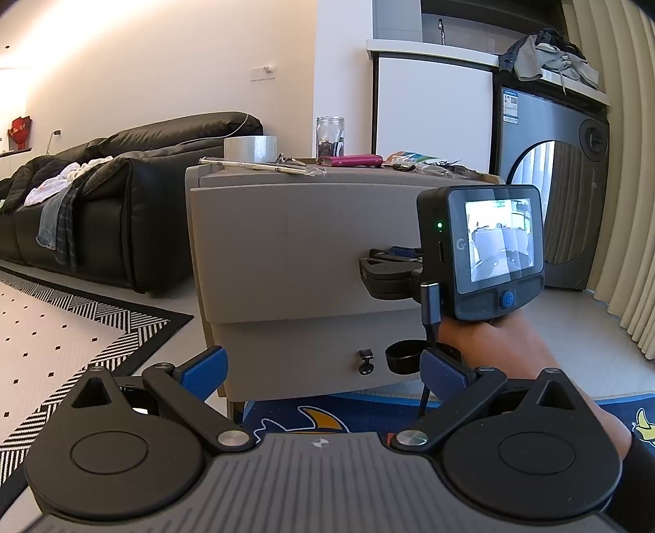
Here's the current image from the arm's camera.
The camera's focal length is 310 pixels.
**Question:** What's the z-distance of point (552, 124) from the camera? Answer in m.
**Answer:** 0.819 metres

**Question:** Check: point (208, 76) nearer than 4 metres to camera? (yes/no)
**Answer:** yes

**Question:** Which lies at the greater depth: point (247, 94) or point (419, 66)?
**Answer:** point (247, 94)

